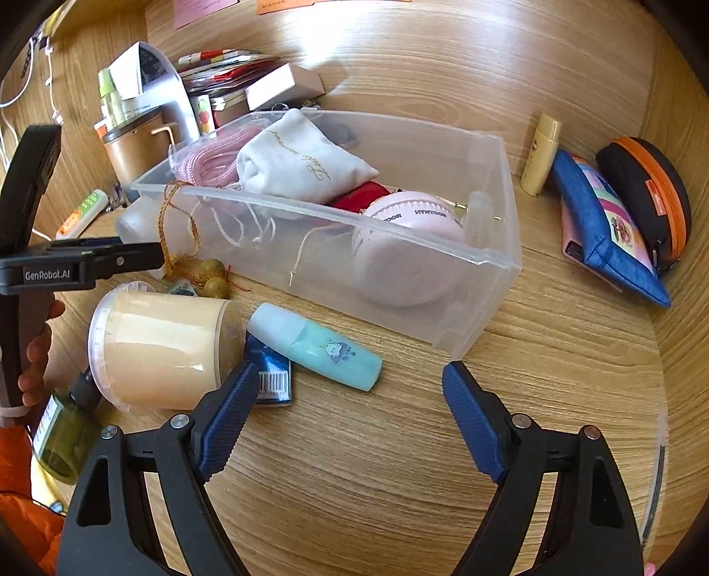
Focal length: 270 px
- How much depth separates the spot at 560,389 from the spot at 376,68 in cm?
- 12cm
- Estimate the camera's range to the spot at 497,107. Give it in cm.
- 23cm
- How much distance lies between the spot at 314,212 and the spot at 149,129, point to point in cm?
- 30cm
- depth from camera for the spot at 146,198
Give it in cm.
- 16cm
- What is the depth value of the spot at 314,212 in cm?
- 11cm
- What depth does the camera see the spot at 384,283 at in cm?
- 13cm
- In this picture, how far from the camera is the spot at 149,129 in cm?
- 22cm
